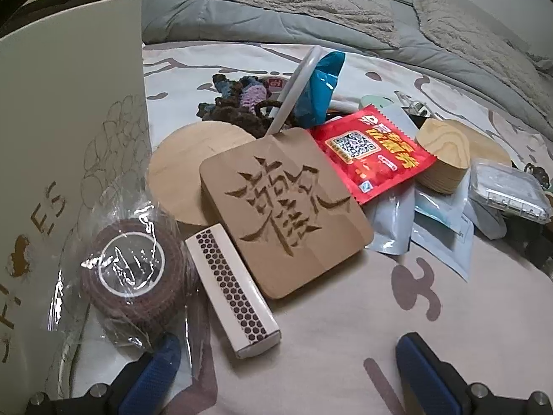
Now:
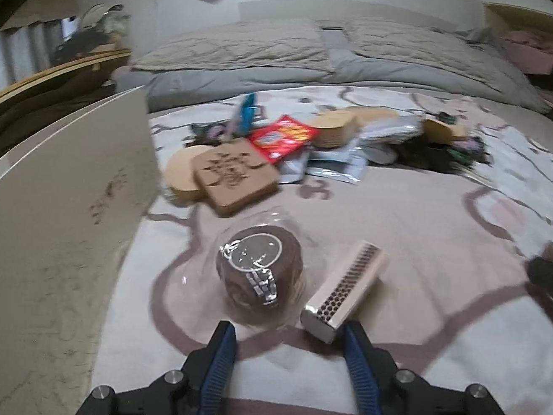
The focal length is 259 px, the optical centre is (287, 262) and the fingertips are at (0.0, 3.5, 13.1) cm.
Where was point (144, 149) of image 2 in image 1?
[131, 98]
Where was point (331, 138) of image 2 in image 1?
[447, 181]
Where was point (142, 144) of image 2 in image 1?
[130, 89]
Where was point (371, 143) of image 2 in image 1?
[489, 206]
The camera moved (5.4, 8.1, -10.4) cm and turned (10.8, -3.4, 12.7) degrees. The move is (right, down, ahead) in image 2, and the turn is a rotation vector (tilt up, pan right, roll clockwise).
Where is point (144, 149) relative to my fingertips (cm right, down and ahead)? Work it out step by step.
Same point in image 1: (131, 98)
Lens distortion: too large to triangulate
Depth: about 21.7 cm
Right of the camera: about -14.5 cm
Down from the camera: about -11.6 cm
From the fingertips = (right, down, depth) - fingertips = (-14.5, -11.6, 21.7) - (0.0, 3.5, 13.1) = (-14.5, -15.1, 8.6) cm
Between the fingers? no
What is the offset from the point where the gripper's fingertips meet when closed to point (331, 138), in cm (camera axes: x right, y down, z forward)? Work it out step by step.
Same point in image 1: (447, 181)
Lens distortion: too large to triangulate
Depth: about 24.7 cm
Right of the camera: about 4.7 cm
Down from the camera: about -13.1 cm
From the fingertips = (right, down, depth) - fingertips = (4.7, -13.1, 24.7) - (0.0, 3.5, 13.1) = (4.7, -16.6, 11.6) cm
Between the fingers? no
